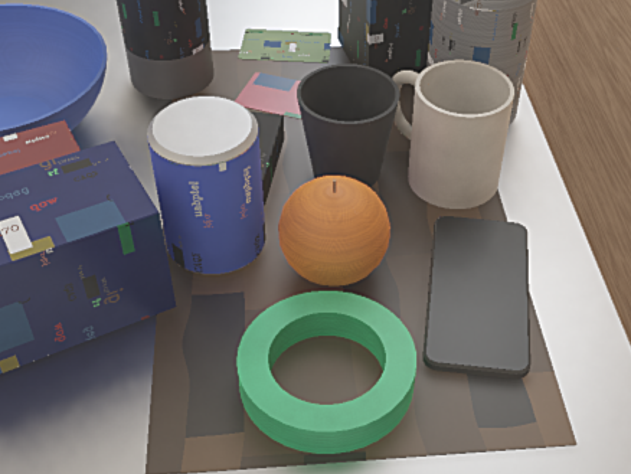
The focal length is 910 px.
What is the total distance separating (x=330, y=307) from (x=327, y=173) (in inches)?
5.76

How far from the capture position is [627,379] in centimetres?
60.0

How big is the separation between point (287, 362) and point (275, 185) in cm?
18.3

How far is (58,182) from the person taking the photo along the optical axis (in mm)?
609

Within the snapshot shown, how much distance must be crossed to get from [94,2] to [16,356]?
47.4cm

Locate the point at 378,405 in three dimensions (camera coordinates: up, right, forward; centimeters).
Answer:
(-10.3, 3.8, 55.7)

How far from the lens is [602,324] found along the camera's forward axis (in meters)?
0.635

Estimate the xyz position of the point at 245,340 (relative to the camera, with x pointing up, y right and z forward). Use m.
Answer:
(-0.068, -0.045, 0.596)

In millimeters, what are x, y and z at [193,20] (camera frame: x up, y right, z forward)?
(183, -103, 792)

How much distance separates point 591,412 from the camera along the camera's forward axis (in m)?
0.581

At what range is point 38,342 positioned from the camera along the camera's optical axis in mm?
607

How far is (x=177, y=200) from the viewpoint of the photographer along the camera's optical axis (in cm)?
62.4

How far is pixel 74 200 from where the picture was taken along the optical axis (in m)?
0.596

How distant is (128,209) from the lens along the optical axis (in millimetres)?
589

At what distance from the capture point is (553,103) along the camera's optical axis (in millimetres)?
1624

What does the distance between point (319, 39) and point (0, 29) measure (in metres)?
0.290

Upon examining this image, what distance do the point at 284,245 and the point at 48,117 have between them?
0.721ft
